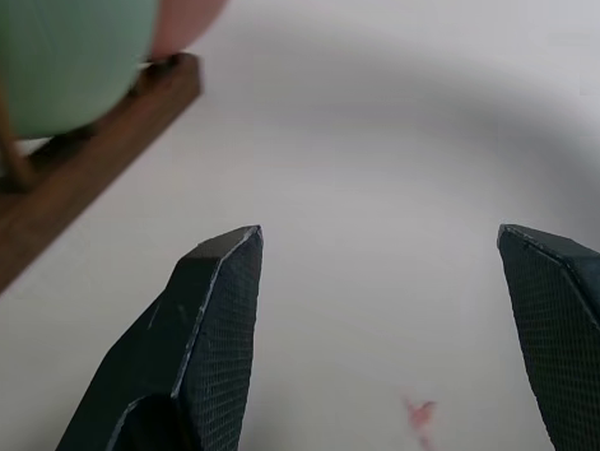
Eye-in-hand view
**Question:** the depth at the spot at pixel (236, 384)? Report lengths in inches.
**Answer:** 3.2

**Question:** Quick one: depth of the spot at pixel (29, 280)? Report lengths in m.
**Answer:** 0.188

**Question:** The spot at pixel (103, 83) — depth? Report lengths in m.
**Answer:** 0.187

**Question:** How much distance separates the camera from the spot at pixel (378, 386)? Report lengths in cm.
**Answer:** 16.0

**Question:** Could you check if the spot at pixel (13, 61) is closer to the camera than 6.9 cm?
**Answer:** No.

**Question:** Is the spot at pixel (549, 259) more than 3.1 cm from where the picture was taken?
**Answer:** Yes.

